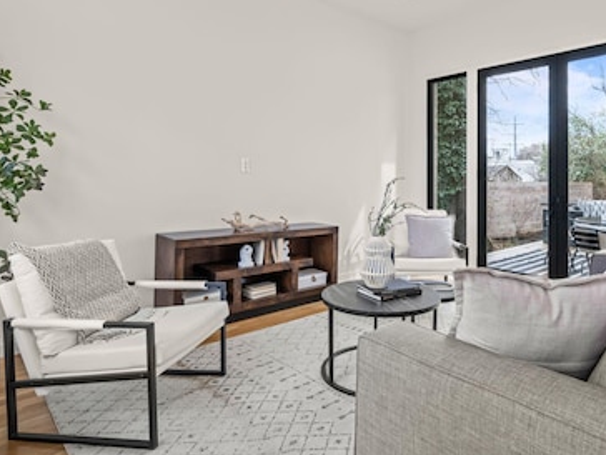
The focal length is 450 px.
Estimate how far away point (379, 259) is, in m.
2.46
